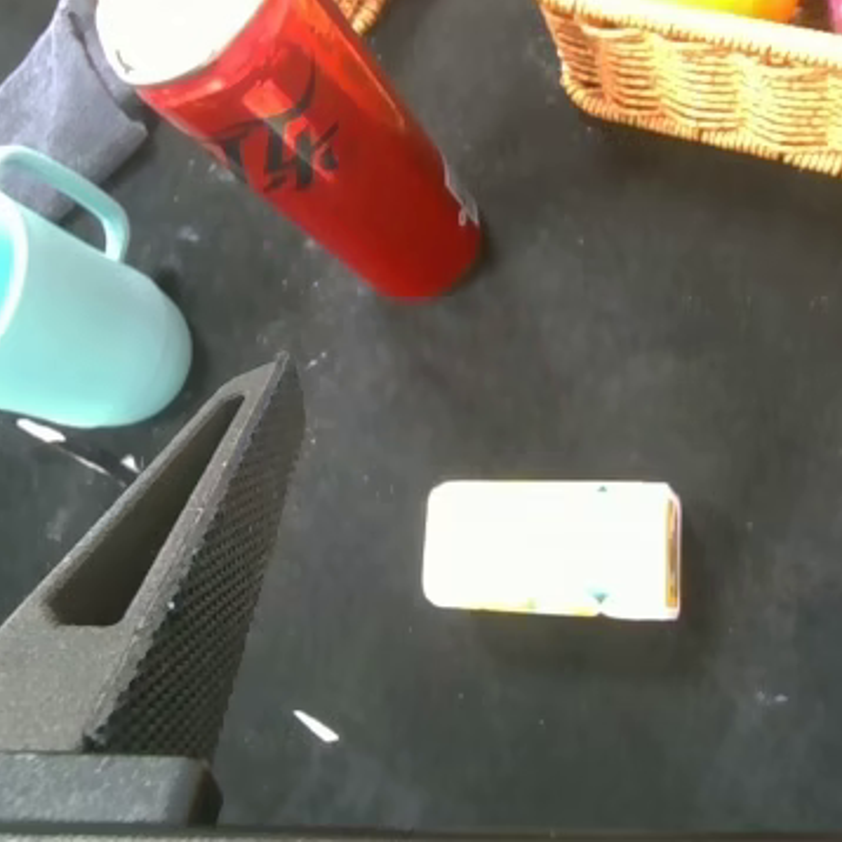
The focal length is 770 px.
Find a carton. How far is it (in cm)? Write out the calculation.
Position in the image: (551, 553)
Edge pixels: (424, 550), (680, 550)
Size in the image = 680 − 424 = 256 px
Actual size ≈ 8.3 cm
Distance = focal length × actual size ÷ size in the image = 770 × 8.3 ÷ 256 = 25.0 cm
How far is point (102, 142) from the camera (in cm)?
38.2
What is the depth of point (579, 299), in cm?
29.7
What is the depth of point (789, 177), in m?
0.281
